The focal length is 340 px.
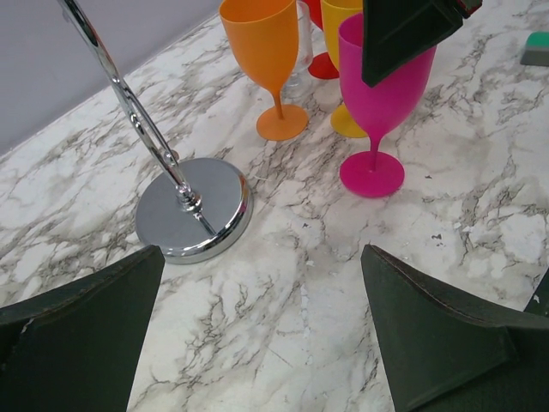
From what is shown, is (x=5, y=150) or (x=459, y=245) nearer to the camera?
(x=459, y=245)

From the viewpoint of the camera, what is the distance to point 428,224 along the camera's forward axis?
1.162 ft

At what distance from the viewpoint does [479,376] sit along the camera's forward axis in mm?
65

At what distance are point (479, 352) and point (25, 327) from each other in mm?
91

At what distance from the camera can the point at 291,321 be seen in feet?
1.058

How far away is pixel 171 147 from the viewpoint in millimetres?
498

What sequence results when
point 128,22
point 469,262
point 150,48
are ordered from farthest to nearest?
point 150,48 → point 128,22 → point 469,262

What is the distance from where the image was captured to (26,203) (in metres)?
0.486

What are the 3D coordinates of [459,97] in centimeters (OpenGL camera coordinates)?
(24.7, 15.3, -45.1)

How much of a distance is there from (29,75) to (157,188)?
0.345 m

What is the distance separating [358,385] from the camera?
282mm

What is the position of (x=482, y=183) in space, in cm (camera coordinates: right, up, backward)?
(22.8, 3.0, -37.1)

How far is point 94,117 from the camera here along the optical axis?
0.581 metres

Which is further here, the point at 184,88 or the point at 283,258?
the point at 184,88

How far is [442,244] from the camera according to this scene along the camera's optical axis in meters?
0.339

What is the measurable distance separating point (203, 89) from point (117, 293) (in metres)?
0.520

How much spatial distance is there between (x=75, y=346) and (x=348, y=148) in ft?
1.297

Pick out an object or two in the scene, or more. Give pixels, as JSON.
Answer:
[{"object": "glass", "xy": [381, 86]}]
